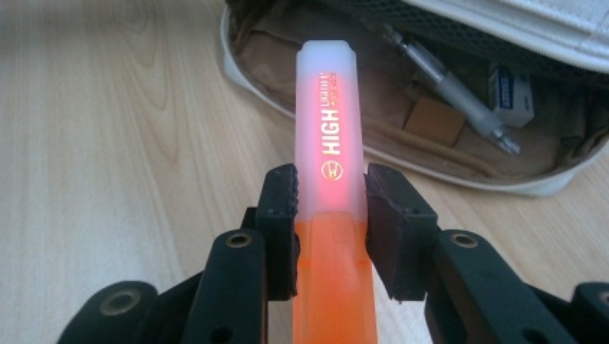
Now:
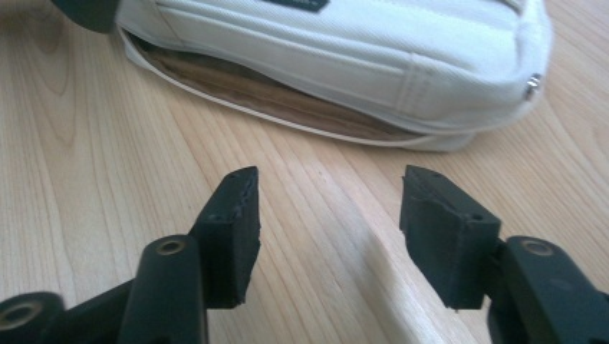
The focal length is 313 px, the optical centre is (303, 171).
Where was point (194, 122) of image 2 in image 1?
[292, 147]
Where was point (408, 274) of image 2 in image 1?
hidden
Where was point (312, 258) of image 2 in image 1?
hidden
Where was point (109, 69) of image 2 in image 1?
[205, 86]
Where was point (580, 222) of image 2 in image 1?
out of view
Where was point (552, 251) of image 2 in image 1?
on the gripper
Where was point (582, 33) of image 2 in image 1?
out of view
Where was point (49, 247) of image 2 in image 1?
[165, 259]
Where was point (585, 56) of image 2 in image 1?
out of view
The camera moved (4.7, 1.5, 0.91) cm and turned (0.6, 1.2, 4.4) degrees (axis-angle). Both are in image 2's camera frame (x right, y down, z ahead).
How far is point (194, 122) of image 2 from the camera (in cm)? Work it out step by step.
In image 1: (292, 147)
Lens distortion: small
Without the rotation = (292, 147) rotated by (-0.6, -1.2, -4.4) degrees = (284, 151)
Disparity in x = 284 - 194 = 90 px
Pixels from centre = 284 - 303 = -19 px
Depth = (focal length * move right - pixels from centre * move ahead) / disparity = (313 * 4.7 - (-19) * 0.91) / 90 = (1471.1 - (-17.29)) / 90 = 1488.39 / 90 = 16.5 cm
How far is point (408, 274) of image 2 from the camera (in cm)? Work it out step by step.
In image 1: hidden, so can't triangulate
Depth by eye ~ 12.5 cm
